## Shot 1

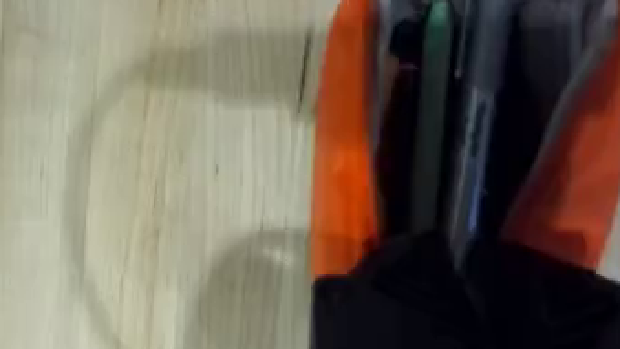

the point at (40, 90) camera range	29.8 cm
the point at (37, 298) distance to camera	30.2 cm
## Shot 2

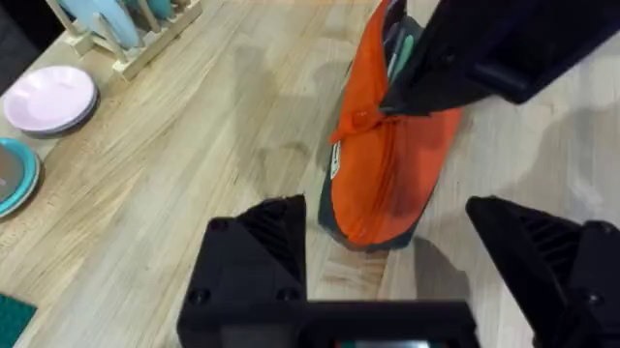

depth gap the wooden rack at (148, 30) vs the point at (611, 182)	5.6 cm
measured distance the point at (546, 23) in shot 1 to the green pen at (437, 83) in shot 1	4.1 cm
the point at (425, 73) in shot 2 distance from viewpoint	12.7 cm
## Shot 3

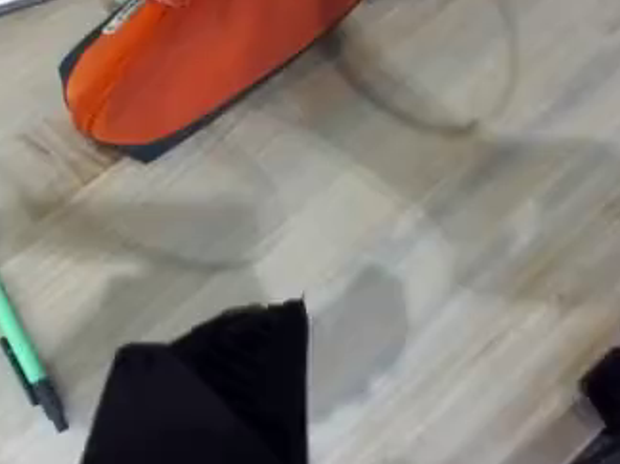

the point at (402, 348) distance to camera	46.8 cm
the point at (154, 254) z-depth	42.6 cm
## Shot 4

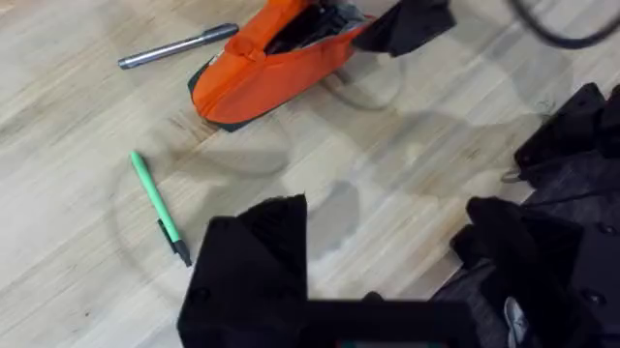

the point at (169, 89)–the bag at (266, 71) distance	12.9 cm
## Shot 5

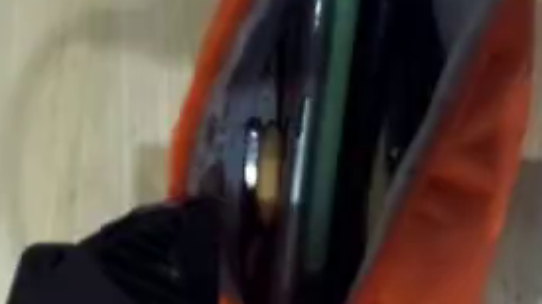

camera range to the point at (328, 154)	25.4 cm
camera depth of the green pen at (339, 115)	25.6 cm
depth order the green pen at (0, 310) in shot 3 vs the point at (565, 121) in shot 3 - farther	the point at (565, 121) in shot 3
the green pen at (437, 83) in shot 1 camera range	24.2 cm
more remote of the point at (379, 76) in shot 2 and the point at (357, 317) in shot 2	the point at (379, 76) in shot 2
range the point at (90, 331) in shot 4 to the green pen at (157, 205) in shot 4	15.3 cm
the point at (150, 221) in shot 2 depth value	29.7 cm
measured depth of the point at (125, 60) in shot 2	35.6 cm
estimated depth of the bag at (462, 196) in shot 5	23.1 cm
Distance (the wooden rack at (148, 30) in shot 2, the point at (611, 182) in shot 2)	48.1 cm
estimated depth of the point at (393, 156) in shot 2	22.9 cm
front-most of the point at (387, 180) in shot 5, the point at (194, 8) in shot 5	the point at (387, 180) in shot 5
